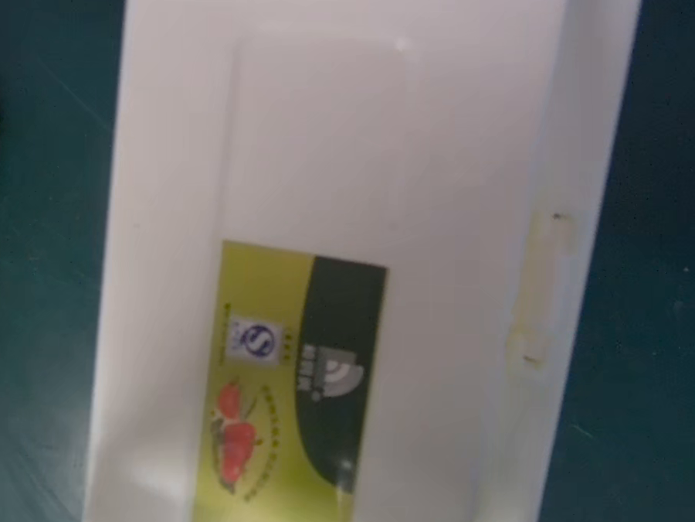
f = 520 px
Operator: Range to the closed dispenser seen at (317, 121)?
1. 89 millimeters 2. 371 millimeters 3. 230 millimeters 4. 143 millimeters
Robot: 1. 89 millimeters
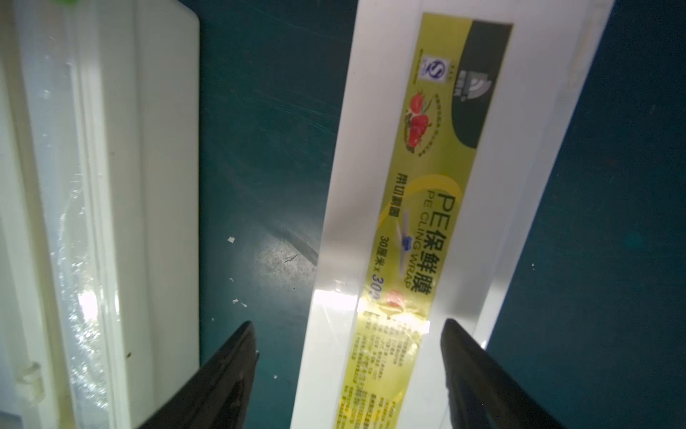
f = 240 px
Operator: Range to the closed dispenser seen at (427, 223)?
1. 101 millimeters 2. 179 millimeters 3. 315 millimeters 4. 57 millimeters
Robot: 1. 101 millimeters
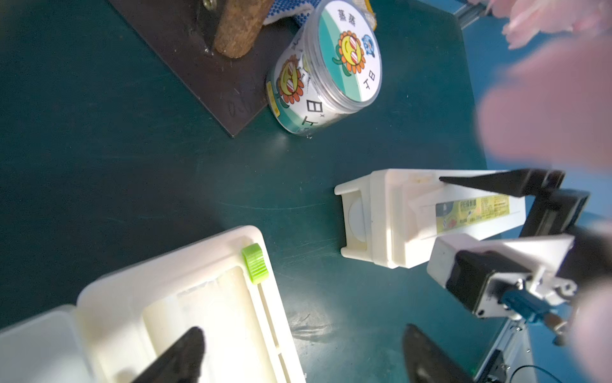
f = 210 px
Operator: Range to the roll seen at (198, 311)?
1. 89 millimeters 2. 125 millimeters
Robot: 2. 125 millimeters
